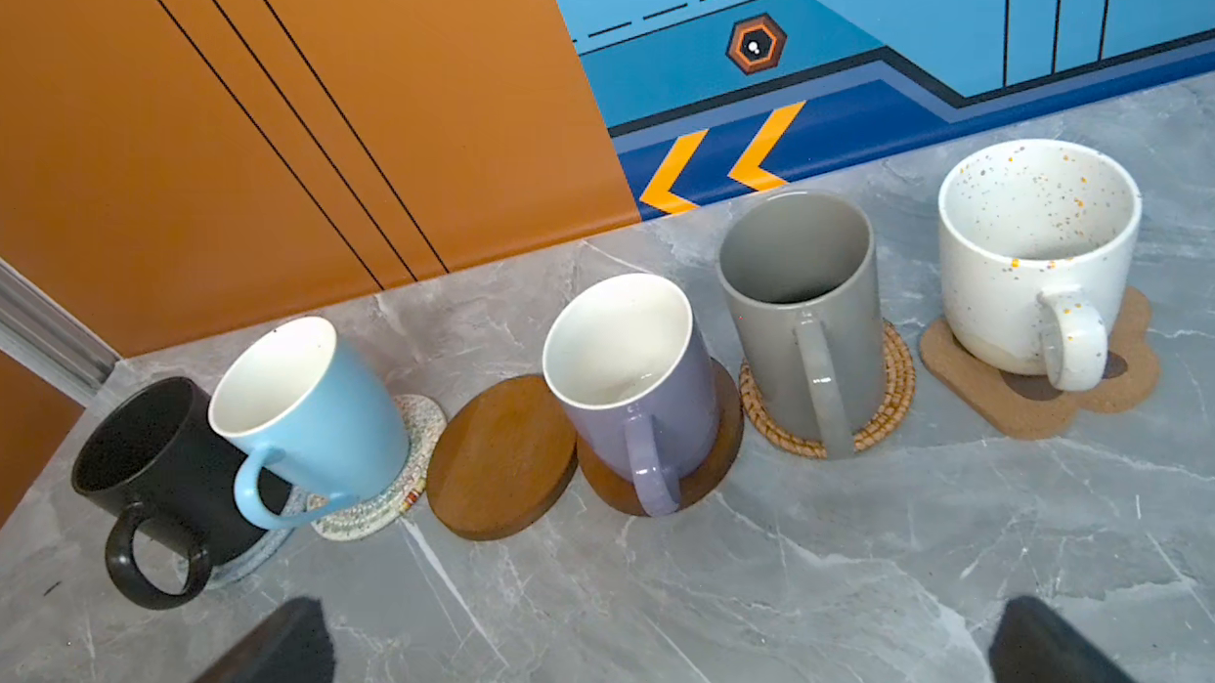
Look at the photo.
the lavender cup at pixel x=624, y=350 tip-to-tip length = 0.114 metres.
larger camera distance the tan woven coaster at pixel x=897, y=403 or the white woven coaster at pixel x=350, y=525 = The white woven coaster.
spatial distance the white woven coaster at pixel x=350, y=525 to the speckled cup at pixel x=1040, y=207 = 0.475 metres.
